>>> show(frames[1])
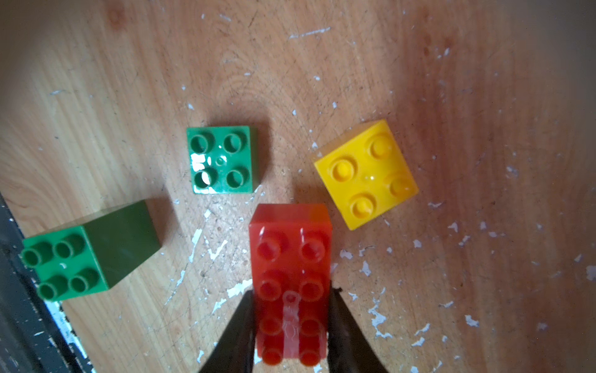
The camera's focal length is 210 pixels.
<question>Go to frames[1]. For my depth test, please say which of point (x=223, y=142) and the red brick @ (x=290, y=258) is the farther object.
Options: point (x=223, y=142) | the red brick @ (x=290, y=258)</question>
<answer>point (x=223, y=142)</answer>
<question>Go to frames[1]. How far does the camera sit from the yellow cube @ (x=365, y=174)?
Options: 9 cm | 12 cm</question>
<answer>9 cm</answer>
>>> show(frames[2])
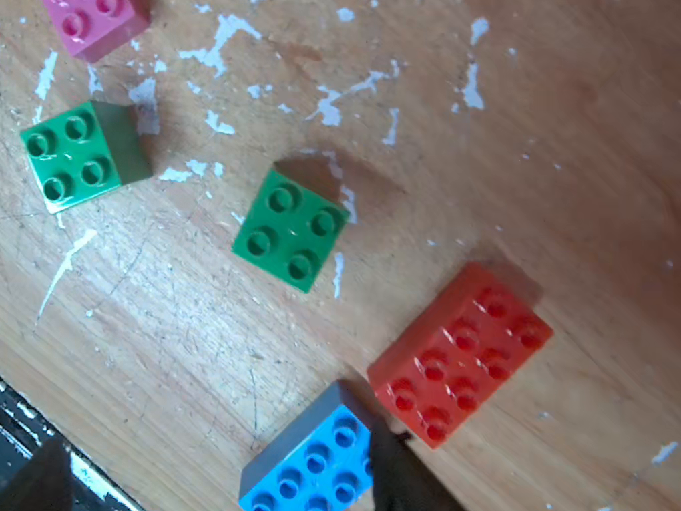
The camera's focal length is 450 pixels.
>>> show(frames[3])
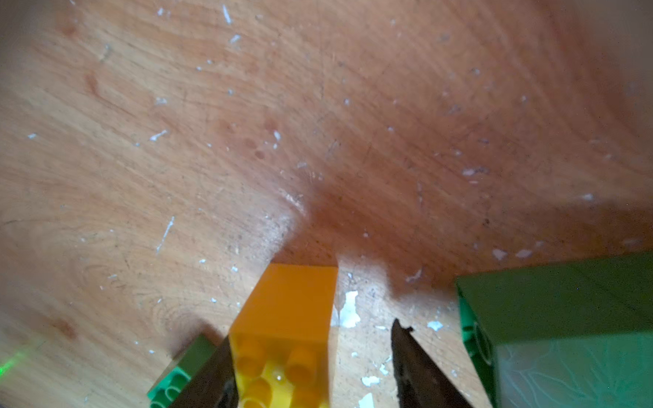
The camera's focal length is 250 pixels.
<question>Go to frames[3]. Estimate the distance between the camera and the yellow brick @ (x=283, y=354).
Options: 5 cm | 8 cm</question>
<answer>8 cm</answer>
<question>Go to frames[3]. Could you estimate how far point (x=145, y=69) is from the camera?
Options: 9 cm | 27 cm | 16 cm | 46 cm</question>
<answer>9 cm</answer>
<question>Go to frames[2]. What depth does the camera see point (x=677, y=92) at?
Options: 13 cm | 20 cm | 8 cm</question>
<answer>20 cm</answer>
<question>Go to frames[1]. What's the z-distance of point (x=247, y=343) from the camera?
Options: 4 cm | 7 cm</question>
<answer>7 cm</answer>
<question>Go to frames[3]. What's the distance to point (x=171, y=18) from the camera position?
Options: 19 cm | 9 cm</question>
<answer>9 cm</answer>
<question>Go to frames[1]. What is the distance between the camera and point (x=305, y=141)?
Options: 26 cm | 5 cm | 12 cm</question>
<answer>12 cm</answer>
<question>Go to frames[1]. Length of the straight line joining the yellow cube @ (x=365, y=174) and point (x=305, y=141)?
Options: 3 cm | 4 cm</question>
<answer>4 cm</answer>
